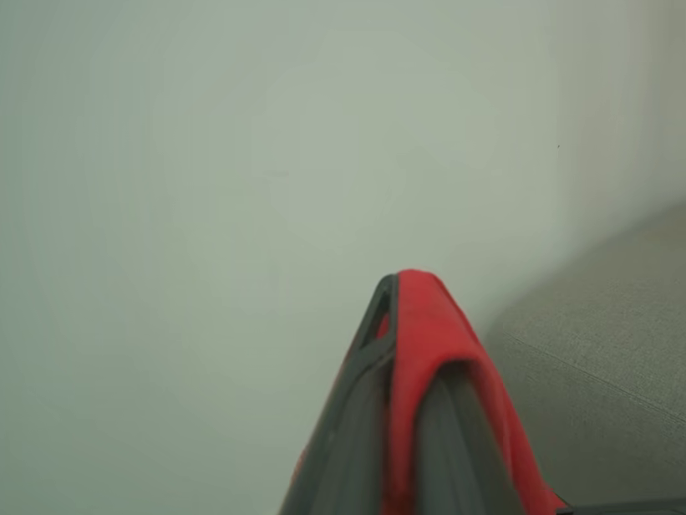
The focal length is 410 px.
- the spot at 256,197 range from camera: 0.558 m.
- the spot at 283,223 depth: 0.581 m.
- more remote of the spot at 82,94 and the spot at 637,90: The spot at 637,90.
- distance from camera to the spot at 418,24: 0.609 m.
